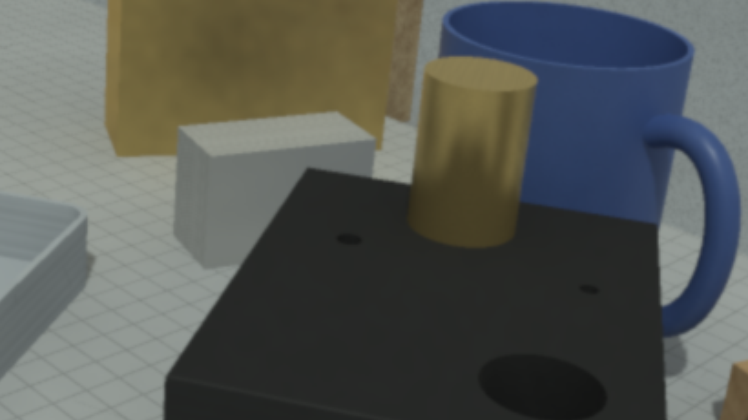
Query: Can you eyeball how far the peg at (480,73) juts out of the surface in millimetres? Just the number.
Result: 44
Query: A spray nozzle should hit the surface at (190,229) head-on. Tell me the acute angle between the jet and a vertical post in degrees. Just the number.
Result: 90
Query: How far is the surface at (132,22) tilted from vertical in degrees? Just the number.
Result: 0
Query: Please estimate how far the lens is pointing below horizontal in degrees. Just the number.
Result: 23
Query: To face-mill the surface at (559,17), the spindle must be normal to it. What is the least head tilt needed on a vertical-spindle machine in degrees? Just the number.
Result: 90
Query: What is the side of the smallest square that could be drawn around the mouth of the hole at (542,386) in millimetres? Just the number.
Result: 28
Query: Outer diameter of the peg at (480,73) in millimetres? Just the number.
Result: 30
